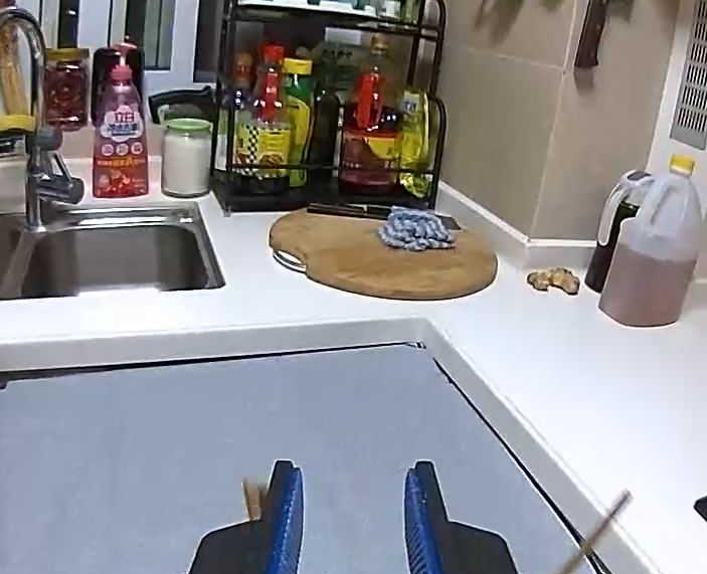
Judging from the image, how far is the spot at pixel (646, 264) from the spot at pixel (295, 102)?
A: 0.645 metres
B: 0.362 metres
A
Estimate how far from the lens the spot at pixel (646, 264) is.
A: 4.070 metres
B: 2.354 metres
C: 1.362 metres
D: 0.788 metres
D
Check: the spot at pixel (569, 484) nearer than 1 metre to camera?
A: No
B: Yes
B
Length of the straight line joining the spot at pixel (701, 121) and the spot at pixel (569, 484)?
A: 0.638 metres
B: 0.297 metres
A
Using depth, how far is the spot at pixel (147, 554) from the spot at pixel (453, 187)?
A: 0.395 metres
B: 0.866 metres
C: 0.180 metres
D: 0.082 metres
B
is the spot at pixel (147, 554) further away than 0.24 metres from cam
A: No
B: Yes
B
